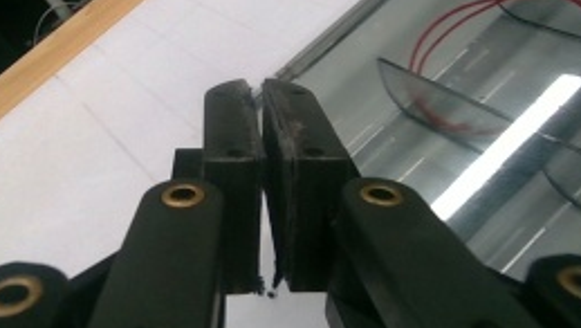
> Report the point-to-point distance between the point at x=355, y=189 and the point at x=337, y=232. Report lengths in millimetres. Format: JSON
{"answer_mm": 8}
> the camera and the point at x=14, y=120 less than 400 millimeters apart? Format: JSON
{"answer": true}
> Work out which of the point at x=355, y=189 and the point at x=456, y=61 is closer to the camera. Format: JSON
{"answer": "point at x=355, y=189"}
